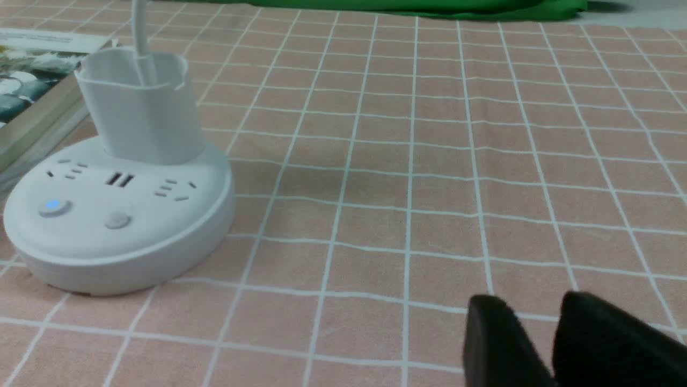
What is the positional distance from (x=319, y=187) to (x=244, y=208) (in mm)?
56

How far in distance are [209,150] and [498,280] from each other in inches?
8.23

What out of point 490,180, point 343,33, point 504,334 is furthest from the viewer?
point 343,33

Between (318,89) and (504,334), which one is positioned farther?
(318,89)

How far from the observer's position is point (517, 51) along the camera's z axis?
53.9cm

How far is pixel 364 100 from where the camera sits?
0.46m

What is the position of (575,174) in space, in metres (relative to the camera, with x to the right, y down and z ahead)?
(0.170, -0.021, 0.374)

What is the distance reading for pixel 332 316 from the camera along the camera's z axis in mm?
273

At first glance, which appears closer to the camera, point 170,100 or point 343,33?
point 170,100

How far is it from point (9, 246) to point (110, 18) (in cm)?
38.7

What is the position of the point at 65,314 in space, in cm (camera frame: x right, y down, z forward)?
(-15.9, 6.2, 27.0)

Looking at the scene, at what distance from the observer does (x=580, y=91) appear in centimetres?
47.1

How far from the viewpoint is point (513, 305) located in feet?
0.92

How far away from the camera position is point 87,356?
252 mm

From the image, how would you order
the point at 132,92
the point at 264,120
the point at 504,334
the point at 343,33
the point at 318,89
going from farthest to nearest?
the point at 343,33 → the point at 318,89 → the point at 264,120 → the point at 132,92 → the point at 504,334

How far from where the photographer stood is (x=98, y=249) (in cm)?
26.8

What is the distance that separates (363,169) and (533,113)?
0.579ft

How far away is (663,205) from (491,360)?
33.0cm

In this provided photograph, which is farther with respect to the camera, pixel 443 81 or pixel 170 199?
pixel 443 81

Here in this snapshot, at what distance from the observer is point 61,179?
12.12 inches

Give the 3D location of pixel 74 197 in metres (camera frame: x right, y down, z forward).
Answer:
(-0.168, -0.003, 0.295)

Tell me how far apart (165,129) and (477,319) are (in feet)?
0.85

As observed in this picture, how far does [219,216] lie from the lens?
0.996ft
